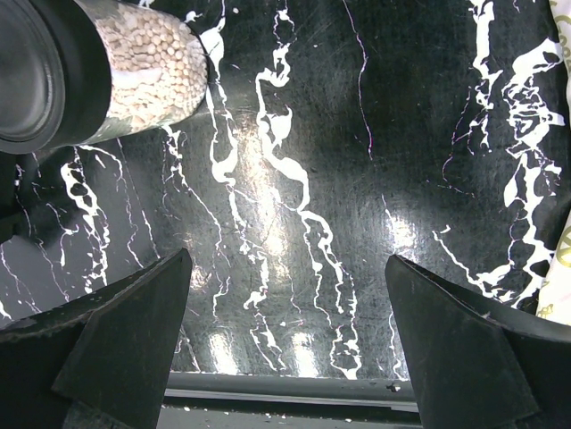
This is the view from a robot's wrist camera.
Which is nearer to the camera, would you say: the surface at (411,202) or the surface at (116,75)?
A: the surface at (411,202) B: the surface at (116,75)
B: the surface at (116,75)
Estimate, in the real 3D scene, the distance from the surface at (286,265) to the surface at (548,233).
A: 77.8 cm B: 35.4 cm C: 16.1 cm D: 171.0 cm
C: 16.1 cm
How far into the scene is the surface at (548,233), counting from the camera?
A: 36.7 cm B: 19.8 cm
B: 19.8 cm
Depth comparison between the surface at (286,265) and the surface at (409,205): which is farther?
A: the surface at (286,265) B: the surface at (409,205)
A: the surface at (286,265)
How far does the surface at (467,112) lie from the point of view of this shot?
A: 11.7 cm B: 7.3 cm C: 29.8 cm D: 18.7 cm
D: 18.7 cm
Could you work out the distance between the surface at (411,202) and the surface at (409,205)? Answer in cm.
0.2 cm
